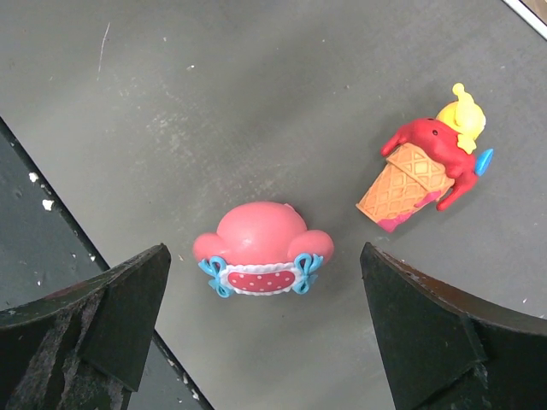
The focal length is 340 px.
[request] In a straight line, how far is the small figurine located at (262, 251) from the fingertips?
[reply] Roughly 2.2 centimetres.
